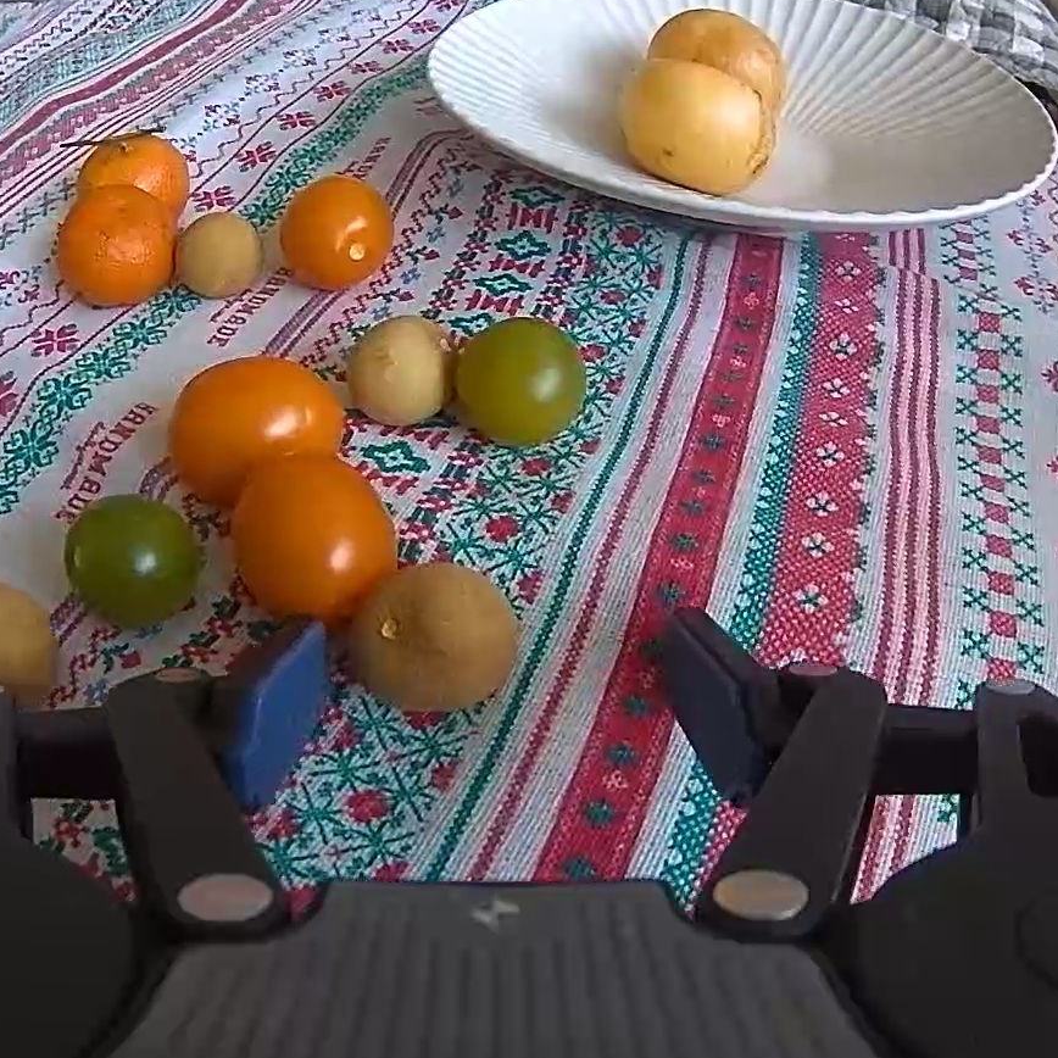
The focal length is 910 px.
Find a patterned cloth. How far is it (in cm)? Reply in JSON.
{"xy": [935, 460], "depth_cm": 19.8}
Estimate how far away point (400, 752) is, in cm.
15.2
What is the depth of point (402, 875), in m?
0.134
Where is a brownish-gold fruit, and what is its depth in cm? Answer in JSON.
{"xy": [691, 124], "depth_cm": 25.2}
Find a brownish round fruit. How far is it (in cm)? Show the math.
Location: (434, 641)
Edge pixels: (350, 636), (518, 636)
Size in pixels = 518 - 350 = 168 px
Physical size ~ 3.0 cm
Distance = focal length * physical size / size in pixels = 910 * 3.0 / 168 = 16.2 cm
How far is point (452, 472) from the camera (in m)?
0.204
